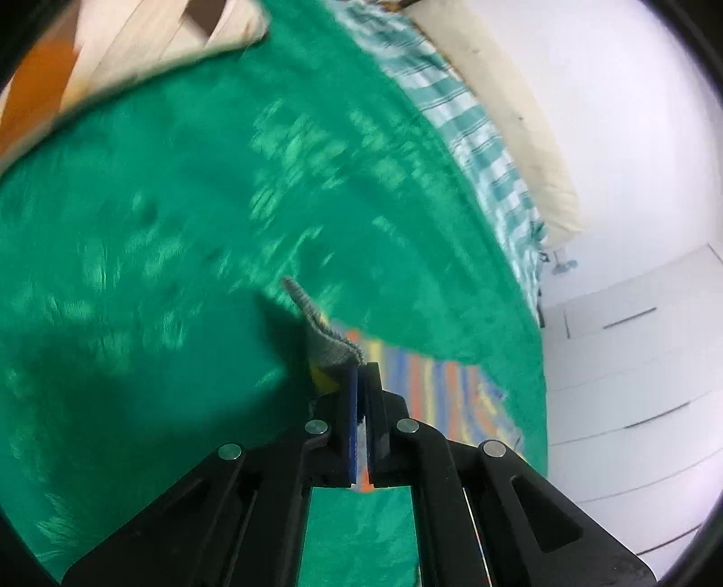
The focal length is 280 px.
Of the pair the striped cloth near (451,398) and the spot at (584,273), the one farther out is the spot at (584,273).
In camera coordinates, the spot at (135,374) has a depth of 9 cm.
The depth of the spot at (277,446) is 7 cm.
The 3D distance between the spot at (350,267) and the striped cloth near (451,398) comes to 18 cm.
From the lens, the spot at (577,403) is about 128 cm away.
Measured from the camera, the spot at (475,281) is 45 cm away.
